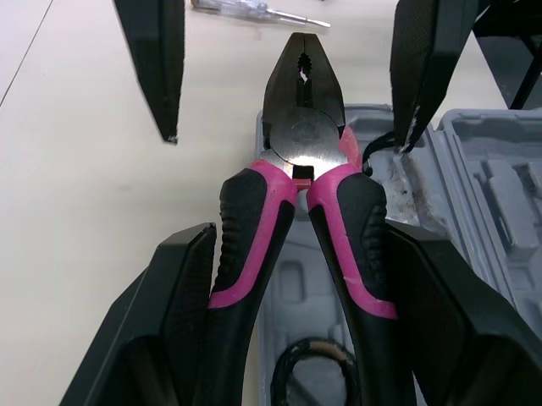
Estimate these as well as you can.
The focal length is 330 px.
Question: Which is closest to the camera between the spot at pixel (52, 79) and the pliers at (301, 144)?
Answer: the pliers at (301, 144)

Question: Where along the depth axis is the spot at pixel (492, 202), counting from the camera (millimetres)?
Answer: 210 mm

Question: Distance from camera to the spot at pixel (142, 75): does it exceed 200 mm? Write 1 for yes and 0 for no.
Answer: 0

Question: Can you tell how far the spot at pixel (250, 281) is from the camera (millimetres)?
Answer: 76 mm

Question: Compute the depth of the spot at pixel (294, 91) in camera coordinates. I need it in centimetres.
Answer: 10.2 cm

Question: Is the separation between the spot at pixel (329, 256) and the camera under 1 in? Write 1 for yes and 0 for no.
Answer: 0

